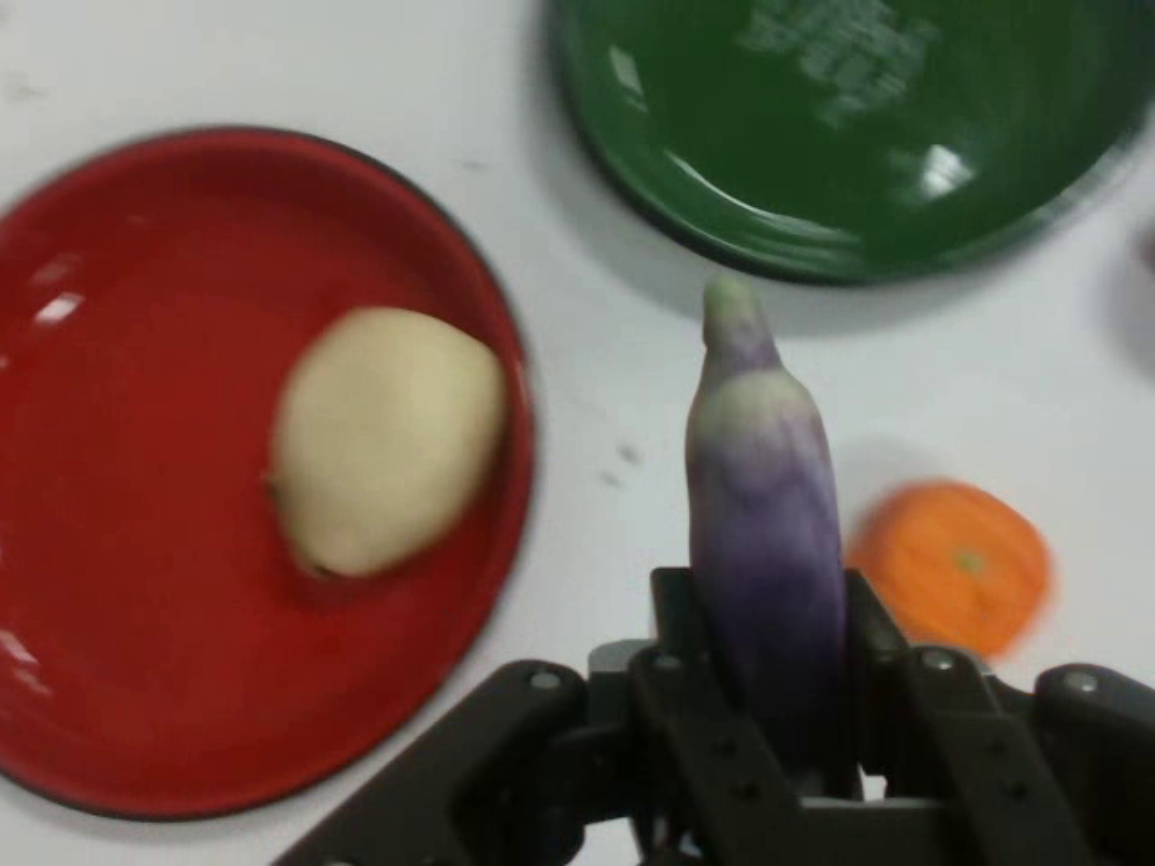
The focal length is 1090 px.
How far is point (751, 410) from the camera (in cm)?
14.8
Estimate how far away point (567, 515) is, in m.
0.398
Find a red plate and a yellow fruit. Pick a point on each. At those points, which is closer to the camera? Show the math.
Red plate: pixel (110, 363), depth ≈ 41.9 cm
Yellow fruit: pixel (383, 460), depth ≈ 34.8 cm
Depths: 34.8 < 41.9
Closer to the camera: yellow fruit
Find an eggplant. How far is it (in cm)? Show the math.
Position in the image: (767, 522)
Edge pixels: (690, 544), (839, 531)
Apparent size = √((839 − 690)² + (544 − 531)²) = 150 px
Actual size ≈ 2.1 cm
Depth = focal length × actual size / apparent size = 1090 × 2.1 / 150 = 15.3 cm
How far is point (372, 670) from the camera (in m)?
0.384
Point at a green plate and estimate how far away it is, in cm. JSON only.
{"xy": [867, 147], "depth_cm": 40.5}
